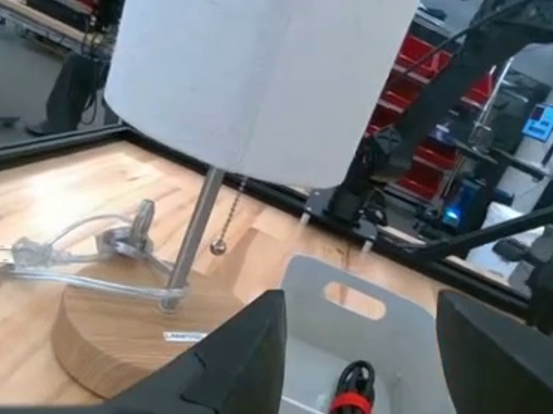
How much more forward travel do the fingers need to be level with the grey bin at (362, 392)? 0.214 meters.
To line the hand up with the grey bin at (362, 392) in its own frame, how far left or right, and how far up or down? Right 0.021 meters, down 0.191 meters.
